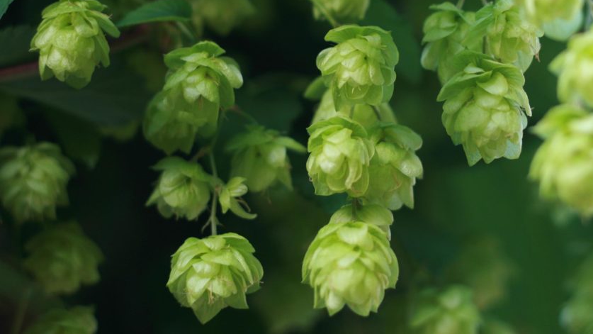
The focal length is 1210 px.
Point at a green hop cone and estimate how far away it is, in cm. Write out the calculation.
Location: (582, 157)
Edge pixels: (574, 107), (587, 217)
Size in the image = √((587 − 574)² + (217 − 107)²) = 111 px
Physical size ≈ 3.1 cm
Distance = focal length × physical size ÷ size in the image = 1210 × 3.1 ÷ 111 = 33.8 cm
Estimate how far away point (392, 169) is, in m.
0.398
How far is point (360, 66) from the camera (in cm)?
39.2
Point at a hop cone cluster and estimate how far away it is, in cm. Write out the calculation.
Location: (191, 96)
Edge pixels: (158, 147), (220, 49)
Size in the image = √((220 − 158)² + (147 − 49)²) = 116 px
Physical size ≈ 3.9 cm
Distance = focal length × physical size ÷ size in the image = 1210 × 3.9 ÷ 116 = 40.7 cm
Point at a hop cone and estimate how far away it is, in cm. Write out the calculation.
Location: (484, 108)
Edge pixels: (475, 53), (494, 157)
Size in the image = √((494 − 475)² + (157 − 53)²) = 106 px
Physical size ≈ 3.5 cm
Distance = focal length × physical size ÷ size in the image = 1210 × 3.5 ÷ 106 = 40.0 cm
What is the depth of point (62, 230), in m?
0.454
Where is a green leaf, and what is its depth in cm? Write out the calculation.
Location: (158, 12)
Edge pixels: (116, 22), (190, 6)
Size in the image = √((190 − 116)² + (22 − 6)²) = 76 px
Physical size ≈ 2.6 cm
Distance = focal length × physical size ÷ size in the image = 1210 × 2.6 ÷ 76 = 41.4 cm
